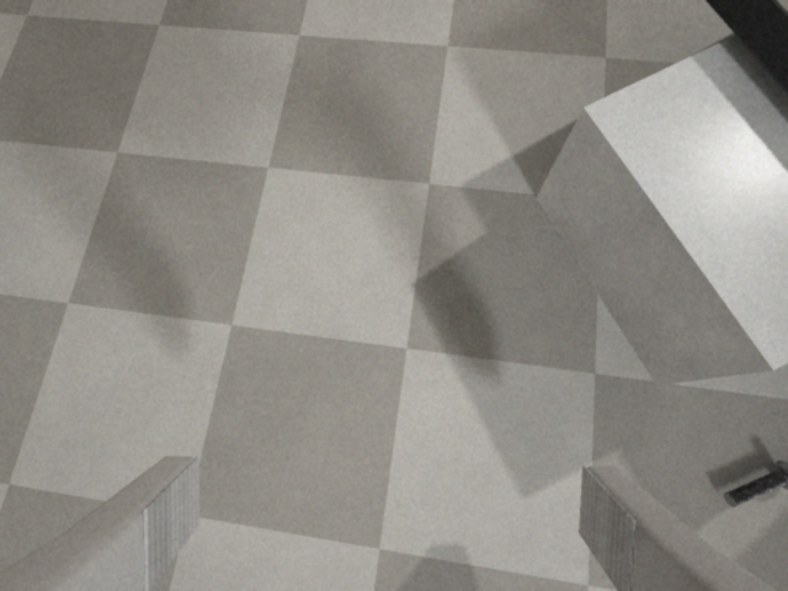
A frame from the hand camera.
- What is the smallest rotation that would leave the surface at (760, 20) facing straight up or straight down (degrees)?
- 52°.
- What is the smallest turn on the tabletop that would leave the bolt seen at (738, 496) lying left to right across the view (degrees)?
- 22°.
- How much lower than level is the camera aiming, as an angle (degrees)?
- 75°.
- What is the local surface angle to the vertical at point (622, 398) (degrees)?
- 90°.
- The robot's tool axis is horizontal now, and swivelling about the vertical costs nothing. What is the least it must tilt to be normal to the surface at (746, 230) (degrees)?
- 90°.
